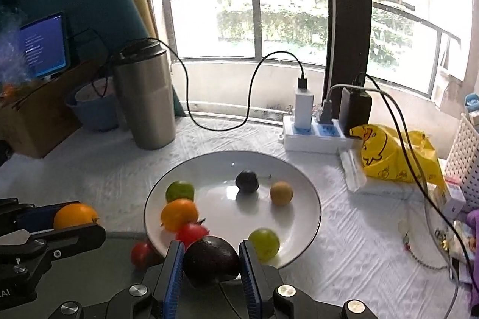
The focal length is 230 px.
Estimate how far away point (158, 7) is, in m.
1.477
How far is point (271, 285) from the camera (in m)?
0.083
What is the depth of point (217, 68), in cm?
171.8
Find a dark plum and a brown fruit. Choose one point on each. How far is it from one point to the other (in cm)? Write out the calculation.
Dark plum: at (211, 260), depth ≈ 10.8 cm
Brown fruit: at (280, 193), depth ≈ 23.6 cm
Gap in the image plane ≈ 7.8 cm
Depth gap = 23.6 - 10.8 = 12.8 cm
Straight-line distance = sqrt(gap in the image plane^2 + depth gap^2) = sqrt(7.8^2 + 12.8^2) = 15.0 cm
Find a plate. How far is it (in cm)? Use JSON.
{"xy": [305, 183], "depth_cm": 23.9}
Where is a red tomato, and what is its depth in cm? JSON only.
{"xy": [142, 254], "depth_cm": 19.3}
